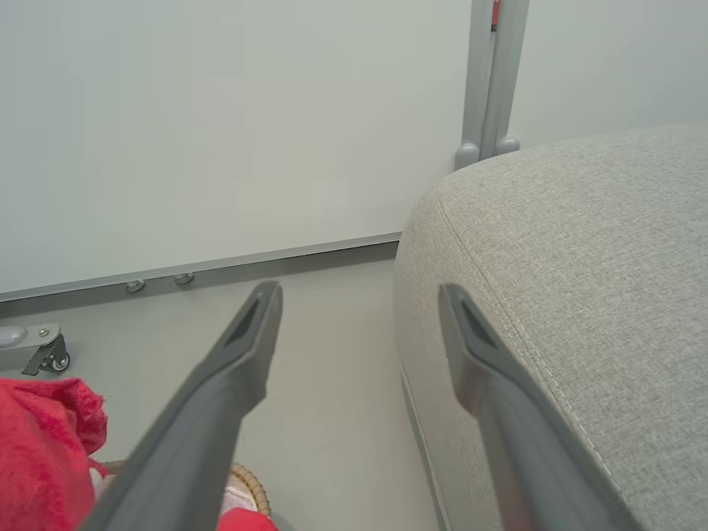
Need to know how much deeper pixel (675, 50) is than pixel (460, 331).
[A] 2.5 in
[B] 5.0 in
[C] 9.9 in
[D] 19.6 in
[D]
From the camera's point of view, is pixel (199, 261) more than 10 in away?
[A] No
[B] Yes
[B]
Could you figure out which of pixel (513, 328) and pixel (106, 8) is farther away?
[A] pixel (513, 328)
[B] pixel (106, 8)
[B]
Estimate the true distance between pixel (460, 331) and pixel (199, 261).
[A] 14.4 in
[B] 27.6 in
[B]
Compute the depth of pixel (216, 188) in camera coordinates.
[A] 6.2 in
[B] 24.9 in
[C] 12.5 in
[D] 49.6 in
[B]
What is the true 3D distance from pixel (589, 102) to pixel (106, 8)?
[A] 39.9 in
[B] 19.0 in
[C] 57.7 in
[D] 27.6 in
[D]
